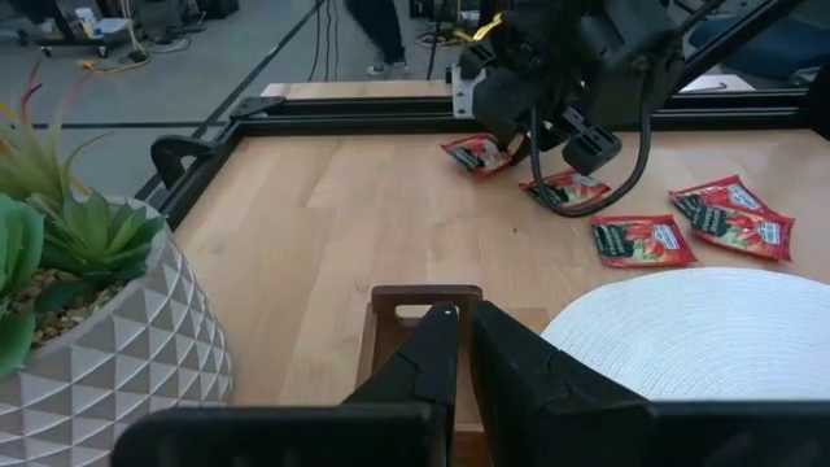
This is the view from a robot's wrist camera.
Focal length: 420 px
[INFO] axial distance tip to the red tea sachet at (641, 240) (centimetres): 24.9
[INFO] the plant at (99, 238) forward separation from the gripper tips along the approach axis (centimetres): 9.0
